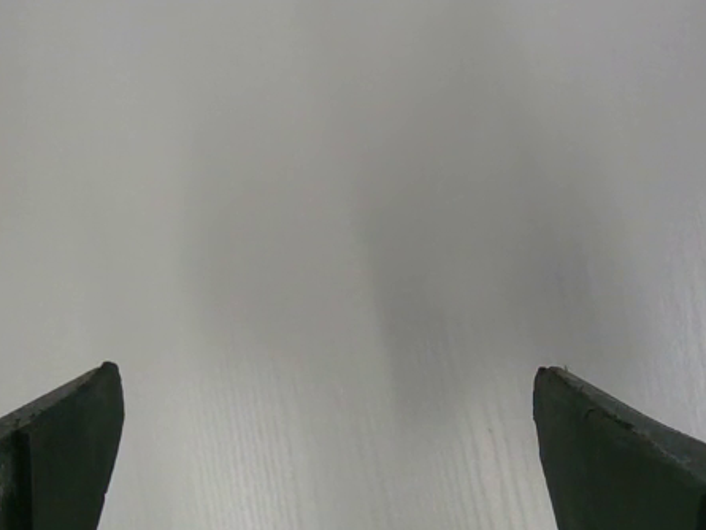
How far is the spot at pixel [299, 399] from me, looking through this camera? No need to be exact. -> Approximately 265 millimeters.
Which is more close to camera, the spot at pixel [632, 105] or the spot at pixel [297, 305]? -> The spot at pixel [632, 105].
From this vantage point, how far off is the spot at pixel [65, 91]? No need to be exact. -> Approximately 314 millimeters.
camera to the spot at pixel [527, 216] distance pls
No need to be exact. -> Approximately 237 millimeters.
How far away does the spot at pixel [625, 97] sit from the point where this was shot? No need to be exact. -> Approximately 228 millimeters.
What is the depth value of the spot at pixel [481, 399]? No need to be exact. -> Approximately 240 millimeters.
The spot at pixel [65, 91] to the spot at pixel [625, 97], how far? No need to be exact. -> Approximately 239 millimeters.
